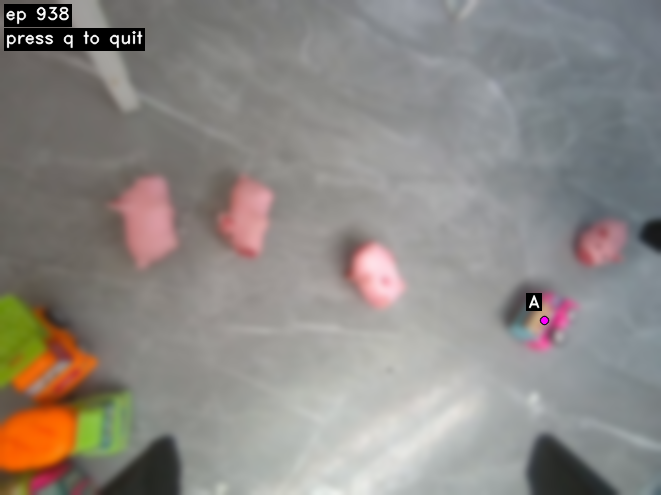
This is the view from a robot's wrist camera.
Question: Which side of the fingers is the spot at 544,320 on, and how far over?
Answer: 15.2cm to the right or so.

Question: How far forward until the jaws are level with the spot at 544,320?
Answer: 17.1cm forward.

